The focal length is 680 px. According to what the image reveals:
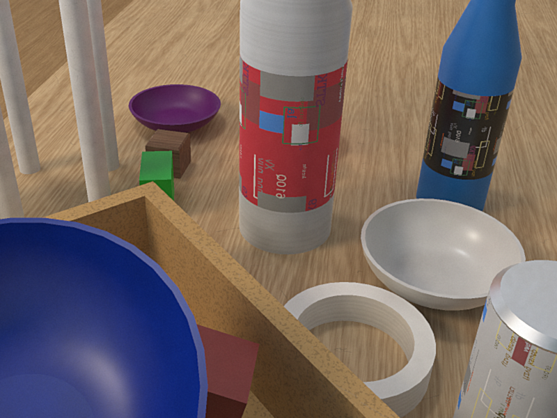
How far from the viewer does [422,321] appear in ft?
1.452

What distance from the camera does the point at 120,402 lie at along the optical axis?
31.4 cm

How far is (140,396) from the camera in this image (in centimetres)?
31.0

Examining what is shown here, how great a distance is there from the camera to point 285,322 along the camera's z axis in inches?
14.39

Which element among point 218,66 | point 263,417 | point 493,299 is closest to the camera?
point 493,299

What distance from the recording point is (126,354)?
1.053 feet

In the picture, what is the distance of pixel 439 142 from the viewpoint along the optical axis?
1.813 ft

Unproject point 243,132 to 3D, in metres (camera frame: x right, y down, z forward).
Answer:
(-0.026, -0.056, 0.497)

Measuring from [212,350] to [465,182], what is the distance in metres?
0.297

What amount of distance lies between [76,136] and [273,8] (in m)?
0.321

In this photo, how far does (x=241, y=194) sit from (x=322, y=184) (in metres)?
0.067

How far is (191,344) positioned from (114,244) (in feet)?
0.206

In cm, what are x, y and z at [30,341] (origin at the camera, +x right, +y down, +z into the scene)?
(-12.2, 6.5, 33.4)

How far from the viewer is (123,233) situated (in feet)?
1.525

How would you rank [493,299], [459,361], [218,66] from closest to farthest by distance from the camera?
[493,299]
[459,361]
[218,66]

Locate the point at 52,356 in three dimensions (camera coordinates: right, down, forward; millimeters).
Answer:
(-110, 72, 331)

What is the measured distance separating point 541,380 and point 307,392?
116 millimetres

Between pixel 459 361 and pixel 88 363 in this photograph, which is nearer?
pixel 88 363

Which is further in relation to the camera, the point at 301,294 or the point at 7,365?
the point at 301,294

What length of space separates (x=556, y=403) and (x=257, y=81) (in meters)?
0.269

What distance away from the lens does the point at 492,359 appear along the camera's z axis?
12.74 inches

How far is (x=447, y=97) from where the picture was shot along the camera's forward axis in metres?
0.531
